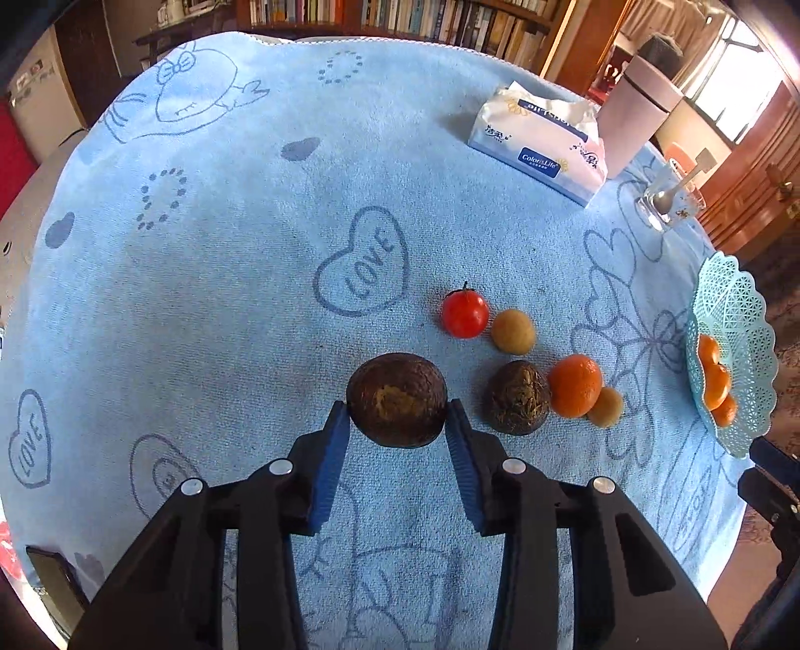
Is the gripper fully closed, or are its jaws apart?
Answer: The gripper's jaws are apart, with a dark, round object between them.
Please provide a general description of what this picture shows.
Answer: A black gripper is positioned around a dark, round object above a table covered with a blue patterned cloth, on which there are several small fruits, a pack of tissues and a basket.
Estimate the red tomato near (x=464, y=314)'s real width, not how big it looks in the image. Give it in meters.
Answer: 0.029
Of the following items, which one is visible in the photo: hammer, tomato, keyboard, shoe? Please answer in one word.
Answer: Tomato
The orange near (x=575, y=385) to the red tomato near (x=464, y=314), how far? Give it in meters.
Answer: 0.076
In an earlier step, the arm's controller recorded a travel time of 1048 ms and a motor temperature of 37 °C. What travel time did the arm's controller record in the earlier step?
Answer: 1048 ms
